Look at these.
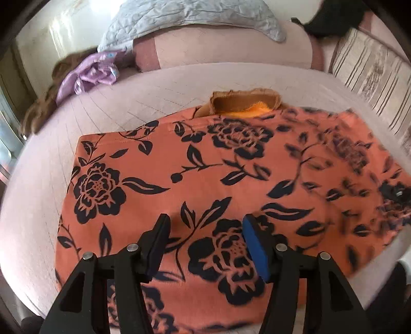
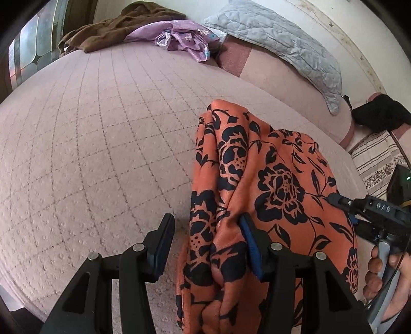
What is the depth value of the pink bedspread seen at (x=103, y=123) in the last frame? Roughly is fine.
6in.

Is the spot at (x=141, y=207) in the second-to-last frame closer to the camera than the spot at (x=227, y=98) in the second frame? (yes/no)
Yes.

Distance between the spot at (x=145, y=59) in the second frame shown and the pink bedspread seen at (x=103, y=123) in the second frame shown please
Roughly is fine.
11in.

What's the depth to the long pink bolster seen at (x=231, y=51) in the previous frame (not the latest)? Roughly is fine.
17in.

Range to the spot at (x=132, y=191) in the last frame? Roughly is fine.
5in.

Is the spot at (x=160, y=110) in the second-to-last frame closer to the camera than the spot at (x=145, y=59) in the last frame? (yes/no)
Yes.

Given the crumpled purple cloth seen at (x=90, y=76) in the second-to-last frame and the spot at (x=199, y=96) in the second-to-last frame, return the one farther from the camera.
The crumpled purple cloth seen at (x=90, y=76) in the second-to-last frame.

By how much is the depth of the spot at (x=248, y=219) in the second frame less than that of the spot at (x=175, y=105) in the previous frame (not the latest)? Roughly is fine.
6in.

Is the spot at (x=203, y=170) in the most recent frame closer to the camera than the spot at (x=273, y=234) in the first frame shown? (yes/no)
No.

